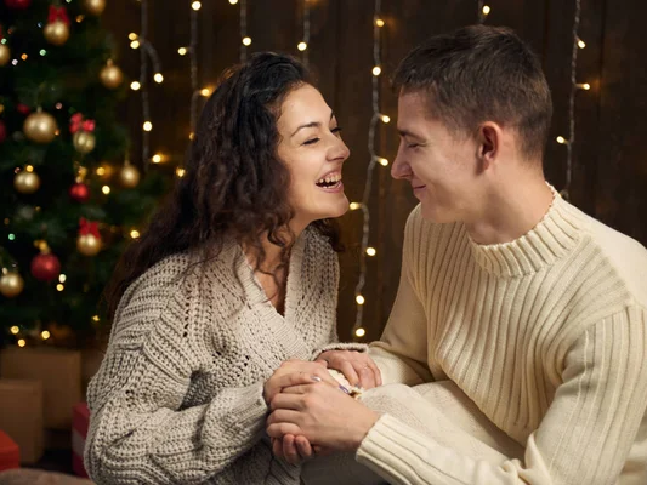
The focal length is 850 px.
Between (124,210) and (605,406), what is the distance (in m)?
1.99

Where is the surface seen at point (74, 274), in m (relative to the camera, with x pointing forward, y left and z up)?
(2.94, 0.86, -0.11)

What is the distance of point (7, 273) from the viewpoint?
9.34 ft

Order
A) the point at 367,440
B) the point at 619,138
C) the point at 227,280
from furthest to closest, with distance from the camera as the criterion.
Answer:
1. the point at 619,138
2. the point at 227,280
3. the point at 367,440

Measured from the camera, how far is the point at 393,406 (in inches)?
61.7

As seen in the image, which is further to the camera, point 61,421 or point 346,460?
point 61,421

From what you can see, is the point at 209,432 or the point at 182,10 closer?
the point at 209,432

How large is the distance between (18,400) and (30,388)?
0.06 metres

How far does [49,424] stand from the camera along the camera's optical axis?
3198 mm

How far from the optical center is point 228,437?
5.17ft

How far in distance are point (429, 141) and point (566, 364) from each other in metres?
0.45

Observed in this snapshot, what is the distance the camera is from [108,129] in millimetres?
2940

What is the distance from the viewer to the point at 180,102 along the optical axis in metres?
3.28

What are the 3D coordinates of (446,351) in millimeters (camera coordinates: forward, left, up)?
(1709, -245, -217)

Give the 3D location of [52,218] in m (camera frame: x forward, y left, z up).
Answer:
(2.84, 0.90, 0.08)

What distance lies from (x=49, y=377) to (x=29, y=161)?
850 millimetres

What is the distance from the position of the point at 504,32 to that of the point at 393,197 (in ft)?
5.42

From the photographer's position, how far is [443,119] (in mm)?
1515

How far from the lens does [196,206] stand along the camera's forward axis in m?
1.76

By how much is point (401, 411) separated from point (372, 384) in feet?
0.65

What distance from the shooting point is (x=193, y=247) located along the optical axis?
1.74 m

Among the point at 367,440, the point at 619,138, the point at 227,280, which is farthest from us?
the point at 619,138
